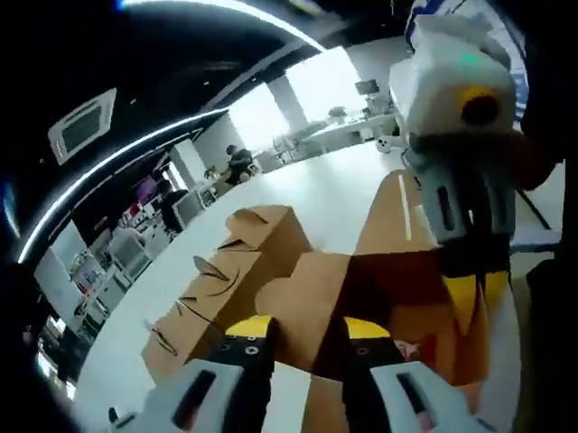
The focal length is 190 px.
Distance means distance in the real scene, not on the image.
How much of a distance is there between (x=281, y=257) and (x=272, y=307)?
11.8cm

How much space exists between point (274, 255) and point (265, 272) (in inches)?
1.20

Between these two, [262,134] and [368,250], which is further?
[262,134]

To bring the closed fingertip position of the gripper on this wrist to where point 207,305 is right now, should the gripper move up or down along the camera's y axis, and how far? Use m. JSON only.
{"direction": "down", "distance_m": 0.023}

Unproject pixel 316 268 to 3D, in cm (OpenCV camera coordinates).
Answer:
(1.1, 2.9, 15.4)

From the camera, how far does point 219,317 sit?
0.510 feet

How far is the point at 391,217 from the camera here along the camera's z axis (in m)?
0.151

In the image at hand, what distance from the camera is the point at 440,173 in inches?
3.65

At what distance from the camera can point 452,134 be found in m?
0.067

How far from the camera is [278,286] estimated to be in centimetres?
15.1

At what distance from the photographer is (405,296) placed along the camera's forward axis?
160mm

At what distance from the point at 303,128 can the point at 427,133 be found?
4.619 m

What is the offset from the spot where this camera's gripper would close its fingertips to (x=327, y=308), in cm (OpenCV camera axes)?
(1.9, 0.1, -0.2)

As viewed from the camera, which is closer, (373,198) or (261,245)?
(261,245)

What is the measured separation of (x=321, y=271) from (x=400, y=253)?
2.49 inches

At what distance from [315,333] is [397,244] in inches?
3.49

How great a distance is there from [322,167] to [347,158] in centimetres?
10.5

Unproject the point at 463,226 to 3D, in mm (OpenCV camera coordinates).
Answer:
(96, -4, 84)

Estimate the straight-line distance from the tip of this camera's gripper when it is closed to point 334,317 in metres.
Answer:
0.025

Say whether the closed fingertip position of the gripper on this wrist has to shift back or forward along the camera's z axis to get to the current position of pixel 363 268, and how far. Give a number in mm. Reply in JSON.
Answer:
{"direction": "forward", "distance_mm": 29}

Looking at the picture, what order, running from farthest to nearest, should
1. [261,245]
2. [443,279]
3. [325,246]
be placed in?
[325,246], [261,245], [443,279]

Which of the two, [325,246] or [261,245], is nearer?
[261,245]

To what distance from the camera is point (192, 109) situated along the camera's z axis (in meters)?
3.112

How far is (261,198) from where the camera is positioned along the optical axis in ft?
2.325

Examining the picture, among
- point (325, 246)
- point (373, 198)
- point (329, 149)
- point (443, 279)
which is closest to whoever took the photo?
point (443, 279)

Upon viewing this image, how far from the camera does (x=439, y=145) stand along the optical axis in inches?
3.27

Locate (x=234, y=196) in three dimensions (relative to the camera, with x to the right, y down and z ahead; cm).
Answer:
(-38.7, -20.6, 101.5)
